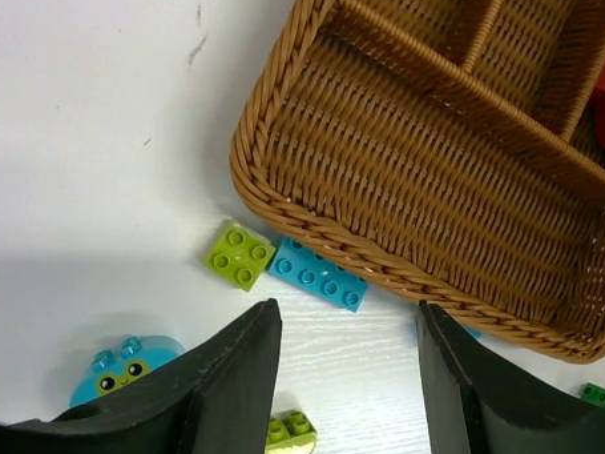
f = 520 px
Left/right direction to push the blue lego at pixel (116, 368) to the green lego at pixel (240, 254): right.
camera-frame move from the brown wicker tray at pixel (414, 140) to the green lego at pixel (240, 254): 0.106 metres to the left, 0.077 metres down and 0.046 metres back
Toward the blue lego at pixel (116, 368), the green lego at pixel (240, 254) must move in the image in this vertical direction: down.
